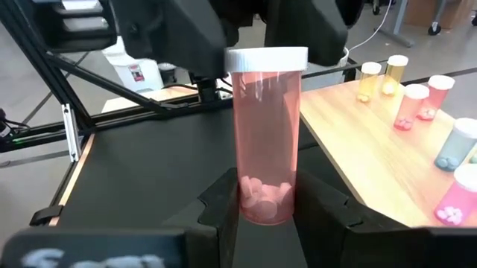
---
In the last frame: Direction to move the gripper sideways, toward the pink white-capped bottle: right.
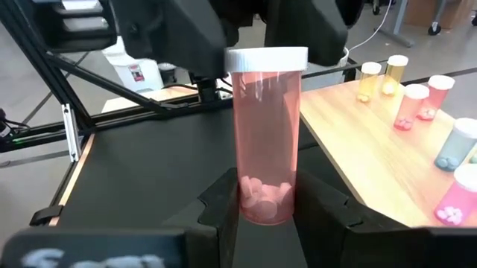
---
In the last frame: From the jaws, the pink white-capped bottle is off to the right as seen in the photo.
